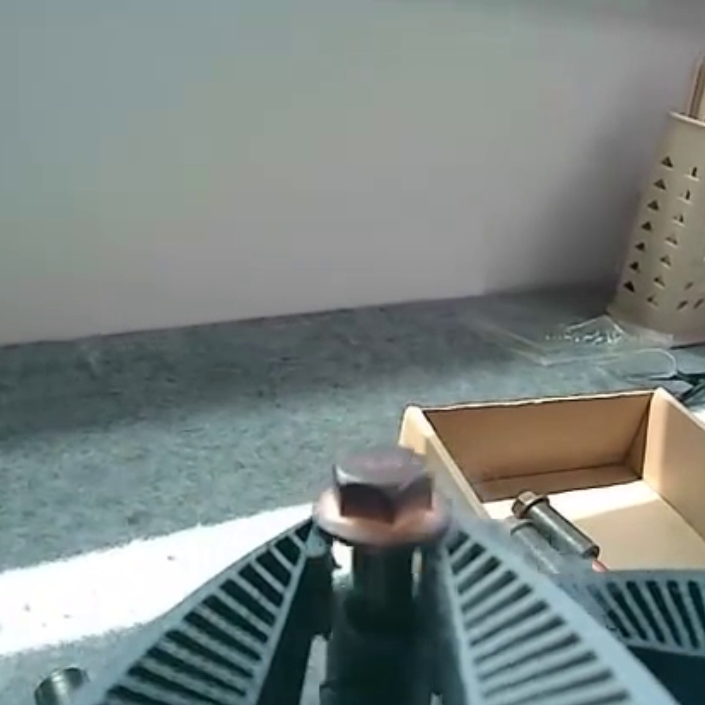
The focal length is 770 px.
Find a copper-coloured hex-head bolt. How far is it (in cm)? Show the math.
Pixel: (383, 502)
Endpoints: (318, 506), (433, 492)
Apparent span = sqrt((433 - 318)^2 + (506 - 492)^2) = 116 px
Actual span ≈ 1.7 cm
Depth = focal length * actual span / apparent span = 770 * 1.7 / 116 = 11.3 cm
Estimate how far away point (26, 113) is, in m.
0.404
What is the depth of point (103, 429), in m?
0.401
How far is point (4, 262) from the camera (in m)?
0.436
